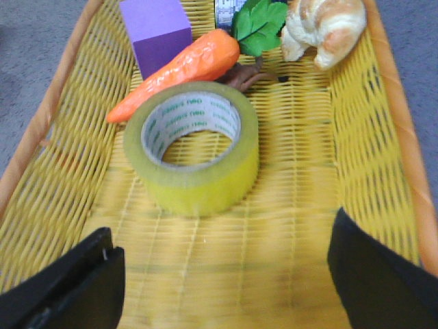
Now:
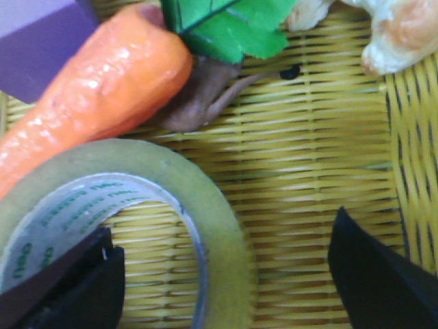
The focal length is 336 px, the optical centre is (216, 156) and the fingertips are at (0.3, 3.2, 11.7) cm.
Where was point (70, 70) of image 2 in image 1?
[187, 50]
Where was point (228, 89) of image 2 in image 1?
[252, 77]
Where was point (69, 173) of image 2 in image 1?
[179, 91]
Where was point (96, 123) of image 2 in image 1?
[196, 71]
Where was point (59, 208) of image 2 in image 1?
[170, 108]
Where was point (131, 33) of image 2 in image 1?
[218, 35]
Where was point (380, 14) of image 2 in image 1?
[319, 40]
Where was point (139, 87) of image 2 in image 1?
[218, 57]
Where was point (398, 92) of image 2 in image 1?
[335, 88]
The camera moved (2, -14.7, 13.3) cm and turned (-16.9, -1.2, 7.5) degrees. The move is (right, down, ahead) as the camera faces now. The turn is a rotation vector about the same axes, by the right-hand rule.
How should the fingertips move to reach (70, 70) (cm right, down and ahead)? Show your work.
In image 1: (187, 50)
Lens distortion: small
Corrected for the turn = (187, 50) rotated by (16.9, 1.2, -7.5) degrees = (167, -68)
Parallax in y = -68 - 70 = -138 px
Pixels from centre = -68 - 156 = -224 px
Depth = (focal length · move down - pixels from centre · move ahead) / parallax = (336 · (-14.7) - (-224) · 13.3) / (-138) = (-4939.2 - (-2979.2)) / (-138) = -1960 / (-138) = 14.2 cm
Right of the camera = (x - centre x) · depth / focal length = (70 - 216) · 14.2 / 336 = -6.2 cm
Down from the camera = (y - centre y) · depth / focal length = (70 - 156) · 14.2 / 336 = -3.6 cm
Offset = (right, down, depth) - fingertips = (-6.2, -3.6, 14.2) - (0.3, 3.2, 11.7) = (-6.5, -6.8, 2.5) cm
Between the fingers? no
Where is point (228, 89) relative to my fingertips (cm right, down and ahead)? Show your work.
In image 1: (252, 77)
Lens distortion: small
Corrected for the turn = (252, 77) rotated by (16.9, 1.2, -7.5) degrees = (245, -44)
Parallax in y = -44 - 89 = -133 px
Pixels from centre = -44 - 156 = -200 px
Depth = (focal length · move down - pixels from centre · move ahead) / parallax = (336 · (-14.7) - (-200) · 13.3) / (-133) = (-4939.2 - (-2660)) / (-133) = -2279.2 / (-133) = 17.1 cm
Right of the camera = (x - centre x) · depth / focal length = (228 - 216) · 17.1 / 336 = 0.6 cm
Down from the camera = (y - centre y) · depth / focal length = (89 - 156) · 17.1 / 336 = -3.4 cm
Offset = (right, down, depth) - fingertips = (0.6, -3.4, 17.1) - (0.3, 3.2, 11.7) = (0.3, -6.6, 5.4) cm
Between the fingers? no
